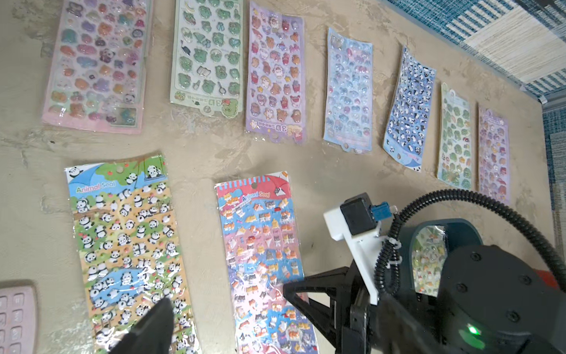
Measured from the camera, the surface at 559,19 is 51.7 cm away.
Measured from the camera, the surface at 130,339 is 7.5 cm away.
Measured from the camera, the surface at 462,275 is 19.4 cm away.
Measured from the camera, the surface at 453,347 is 20.4 cm away.
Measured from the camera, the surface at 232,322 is 31.7 cm away.
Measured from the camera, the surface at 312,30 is 42.7 cm away.
